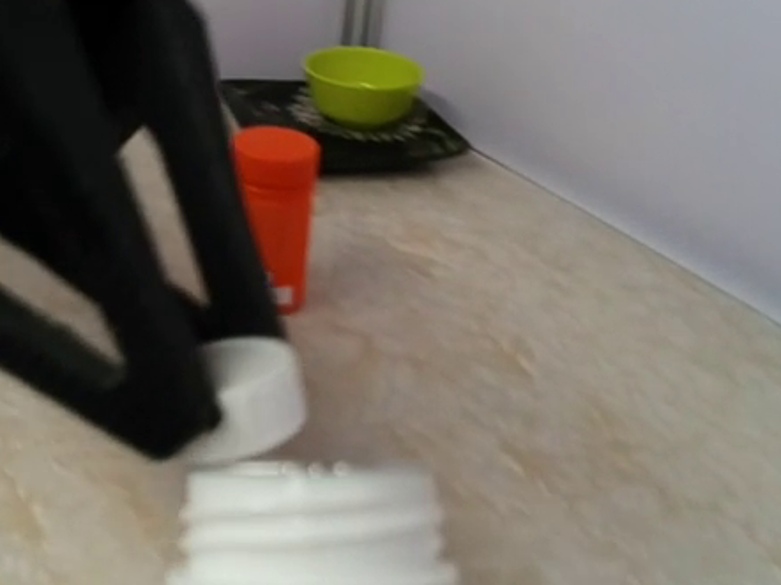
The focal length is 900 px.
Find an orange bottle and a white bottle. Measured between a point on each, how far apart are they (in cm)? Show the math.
Orange bottle: pixel (276, 159), depth ≈ 50.9 cm
White bottle: pixel (311, 559), depth ≈ 7.6 cm
Difference across the image ≈ 7.0 cm
Depth difference = 50.9 − 7.6 = 43.3 cm
Total distance = √(difference across the image² + depth difference²) = √(7.0² + 43.3²) = 43.9 cm
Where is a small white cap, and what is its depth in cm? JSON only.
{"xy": [257, 372], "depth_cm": 15.6}
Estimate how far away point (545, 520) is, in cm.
42.2
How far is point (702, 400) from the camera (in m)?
0.519
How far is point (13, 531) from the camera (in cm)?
38.5
